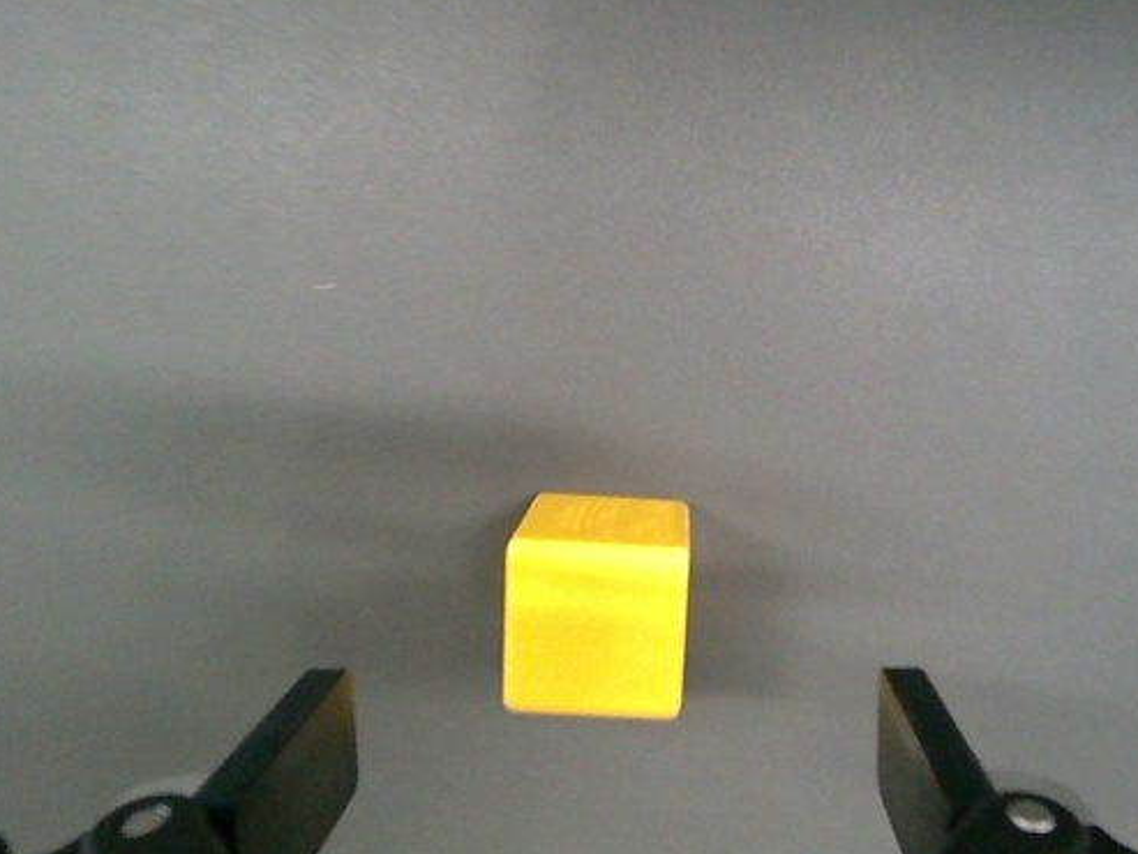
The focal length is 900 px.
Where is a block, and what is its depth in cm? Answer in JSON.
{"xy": [594, 608], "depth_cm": 24.0}
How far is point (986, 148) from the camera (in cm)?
27.6
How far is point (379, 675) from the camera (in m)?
0.298
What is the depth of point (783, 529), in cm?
29.1
